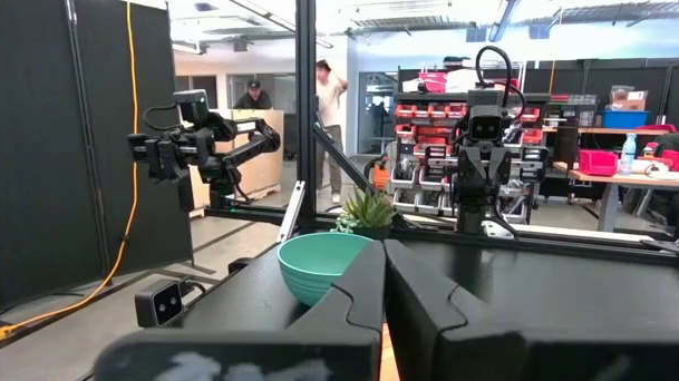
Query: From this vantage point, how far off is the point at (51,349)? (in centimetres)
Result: 174.8 centimetres
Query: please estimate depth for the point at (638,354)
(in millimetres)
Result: 34 millimetres
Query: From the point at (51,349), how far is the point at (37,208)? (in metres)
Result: 0.787 metres
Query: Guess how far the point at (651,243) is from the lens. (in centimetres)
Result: 68.0 centimetres
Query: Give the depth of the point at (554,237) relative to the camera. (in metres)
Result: 0.737 metres
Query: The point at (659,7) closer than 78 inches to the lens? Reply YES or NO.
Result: NO
